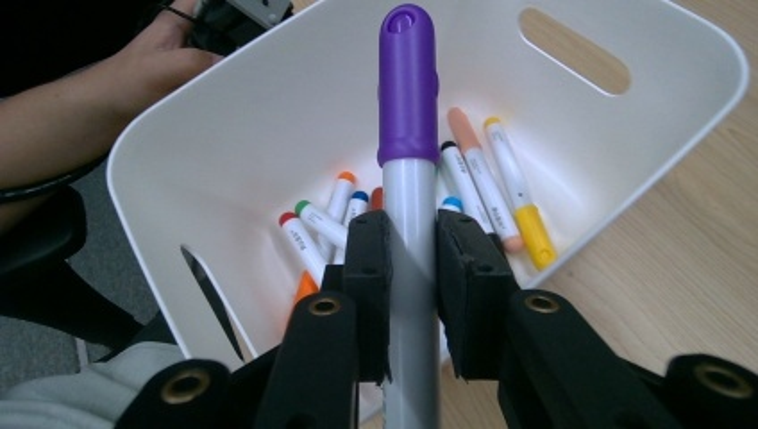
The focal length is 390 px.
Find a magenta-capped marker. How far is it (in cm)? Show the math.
Location: (408, 83)
Edge pixels: (379, 84), (438, 84)
Size in the image = 438 − 379 = 59 px
Physical size ≈ 1.6 cm
Distance from the camera = focal length × physical size ÷ size in the image = 390 × 1.6 ÷ 59 = 10.6 cm
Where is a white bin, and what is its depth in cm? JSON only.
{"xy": [240, 147], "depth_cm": 24.3}
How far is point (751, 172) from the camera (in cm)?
29.0
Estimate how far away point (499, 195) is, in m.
0.292
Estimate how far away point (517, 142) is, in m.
0.317
